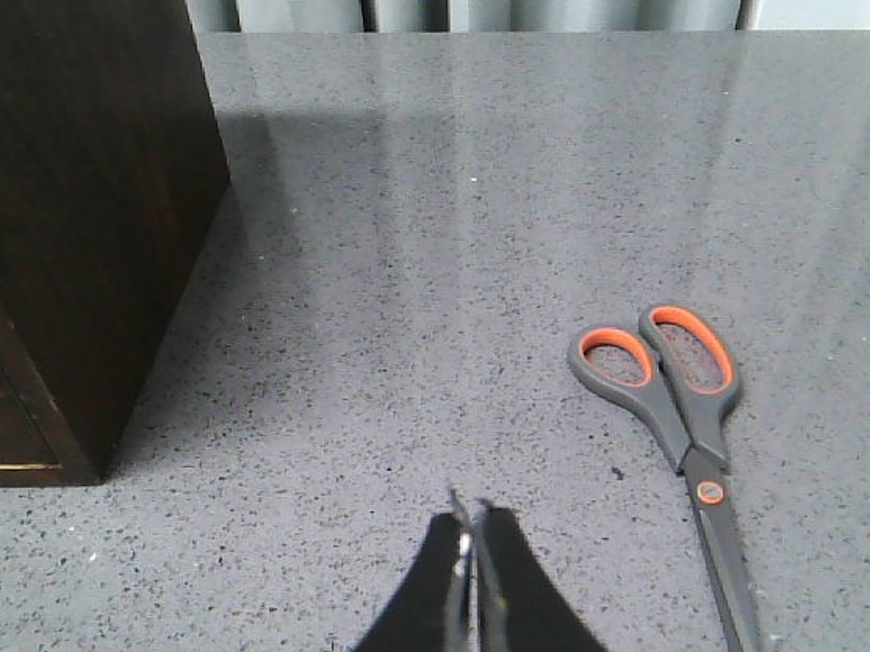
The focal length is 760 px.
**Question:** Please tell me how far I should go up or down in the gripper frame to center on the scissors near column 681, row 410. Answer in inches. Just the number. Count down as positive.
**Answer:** 3.0

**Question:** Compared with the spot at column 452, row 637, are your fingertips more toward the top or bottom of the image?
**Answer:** top

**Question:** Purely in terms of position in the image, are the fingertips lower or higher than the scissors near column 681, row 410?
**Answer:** lower

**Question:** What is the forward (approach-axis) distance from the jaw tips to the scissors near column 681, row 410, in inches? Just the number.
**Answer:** 8.7

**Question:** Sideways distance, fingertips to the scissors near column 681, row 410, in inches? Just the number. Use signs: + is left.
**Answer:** -3.9

